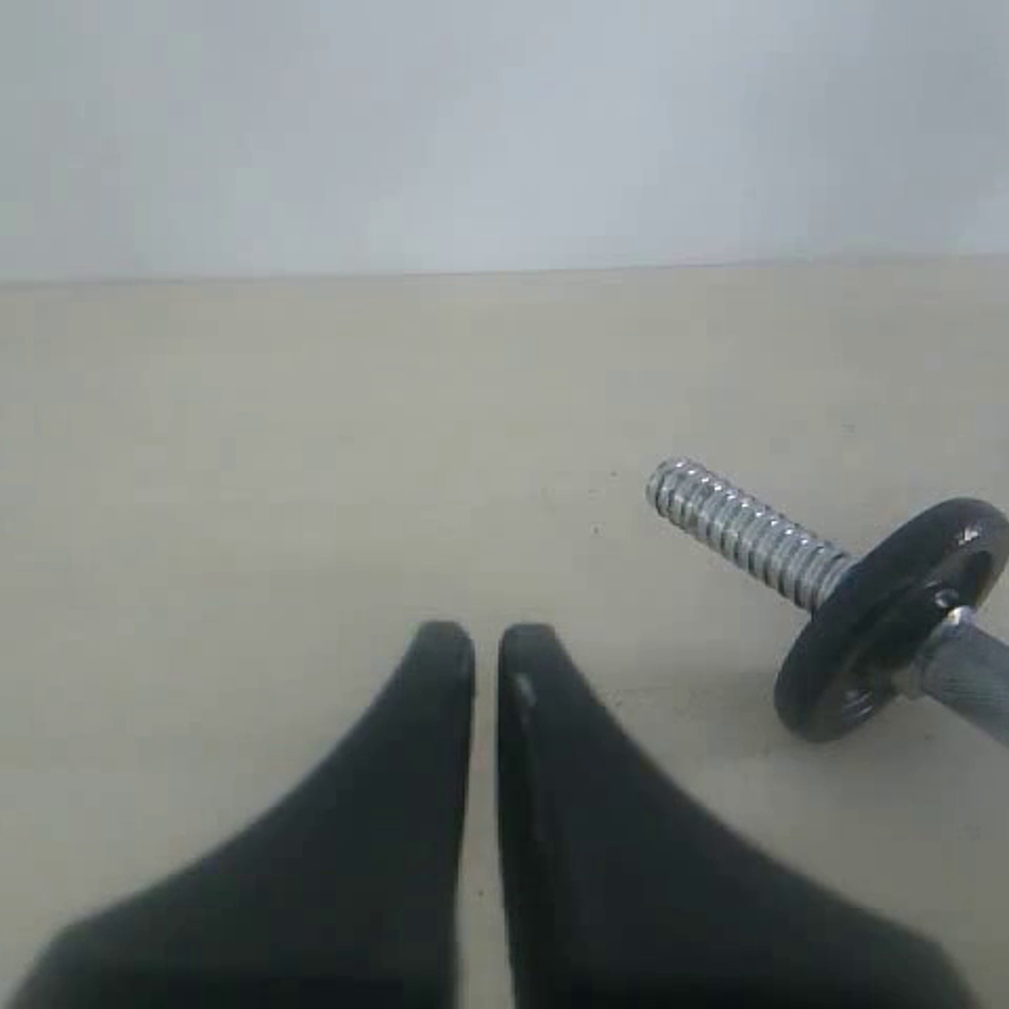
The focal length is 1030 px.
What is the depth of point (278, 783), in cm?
34.0
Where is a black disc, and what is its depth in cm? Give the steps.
Pixel: (940, 562)
Opposite edges: (786, 726), (989, 504)
Span in the image = √((989 − 786)² + (726 − 504)²) = 301 px
Physical span ≈ 9.1 cm
Distance from the camera = focal length × physical span ÷ span in the image = 1030 × 9.1 ÷ 301 = 31.1 cm
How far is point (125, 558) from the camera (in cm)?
44.4
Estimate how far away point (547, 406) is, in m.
0.538
